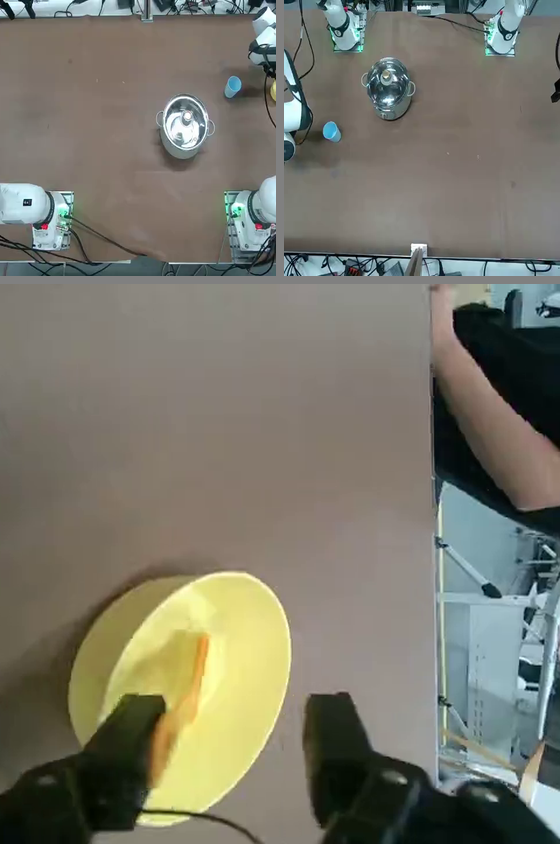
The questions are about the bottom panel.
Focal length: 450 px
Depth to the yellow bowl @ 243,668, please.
Around 0.257m.

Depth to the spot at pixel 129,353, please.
Around 0.196m.

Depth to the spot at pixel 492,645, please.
Around 2.260m.

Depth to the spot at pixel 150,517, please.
Around 0.218m.

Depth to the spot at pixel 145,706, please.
Around 0.130m.

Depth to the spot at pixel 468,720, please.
Around 2.621m.

